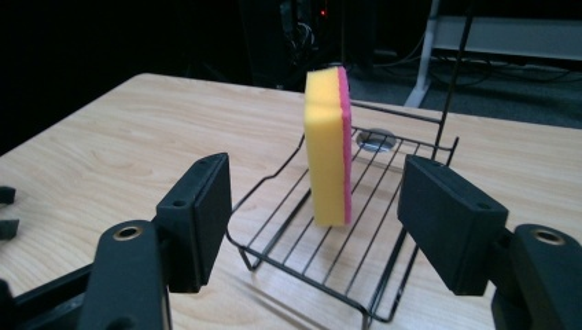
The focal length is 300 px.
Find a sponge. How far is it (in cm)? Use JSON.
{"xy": [328, 113], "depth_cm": 18.5}
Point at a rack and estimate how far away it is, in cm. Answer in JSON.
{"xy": [352, 260], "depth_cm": 26.5}
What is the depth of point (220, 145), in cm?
42.2
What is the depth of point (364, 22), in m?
1.645
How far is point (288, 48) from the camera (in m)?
1.672
